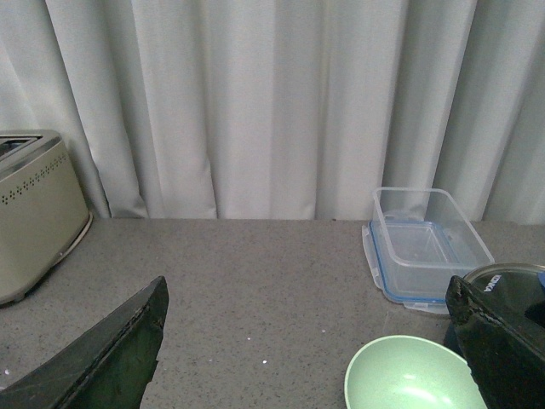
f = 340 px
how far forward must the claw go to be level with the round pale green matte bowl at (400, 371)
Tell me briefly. About 0.146m along the axis.
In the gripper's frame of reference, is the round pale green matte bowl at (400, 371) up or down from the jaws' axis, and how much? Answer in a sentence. The gripper should go 0.256m down.
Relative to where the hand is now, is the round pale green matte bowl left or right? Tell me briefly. right
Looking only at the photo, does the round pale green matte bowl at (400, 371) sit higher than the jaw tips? No.
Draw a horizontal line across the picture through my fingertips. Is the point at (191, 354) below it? Yes.
